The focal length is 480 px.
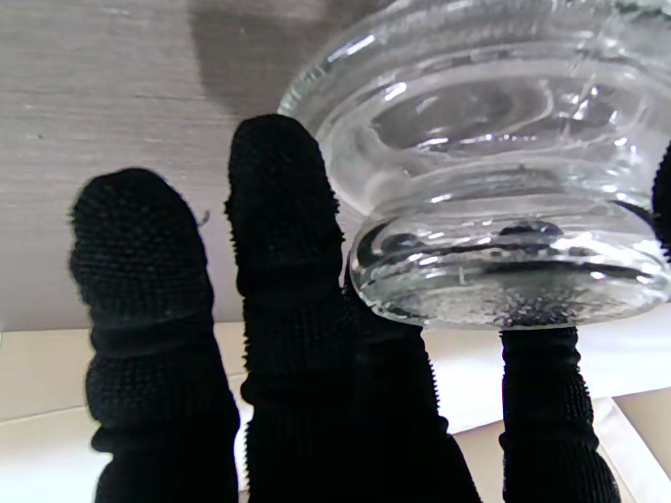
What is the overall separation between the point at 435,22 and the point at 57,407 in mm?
355

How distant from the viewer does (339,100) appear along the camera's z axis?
95 millimetres

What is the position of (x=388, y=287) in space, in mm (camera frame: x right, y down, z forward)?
(11, 7, 99)

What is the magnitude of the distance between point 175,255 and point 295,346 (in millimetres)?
24

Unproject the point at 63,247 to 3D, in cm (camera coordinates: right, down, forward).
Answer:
(-10.3, -0.2, 19.7)

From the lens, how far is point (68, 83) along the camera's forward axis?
10.6 cm

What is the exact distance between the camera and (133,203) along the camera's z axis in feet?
0.256

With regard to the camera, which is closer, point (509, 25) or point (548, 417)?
point (509, 25)

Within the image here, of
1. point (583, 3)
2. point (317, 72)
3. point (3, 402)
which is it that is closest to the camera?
point (583, 3)

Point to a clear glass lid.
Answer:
[514,150]

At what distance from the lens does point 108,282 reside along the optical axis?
0.253 feet

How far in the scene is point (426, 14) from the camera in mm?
78

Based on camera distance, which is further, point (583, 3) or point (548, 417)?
point (548, 417)

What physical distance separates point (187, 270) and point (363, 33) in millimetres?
51

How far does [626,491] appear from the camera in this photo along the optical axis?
33.7cm

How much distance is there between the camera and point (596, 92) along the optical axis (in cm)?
8.1

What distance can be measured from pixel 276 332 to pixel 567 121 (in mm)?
63

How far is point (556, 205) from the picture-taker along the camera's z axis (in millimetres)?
82
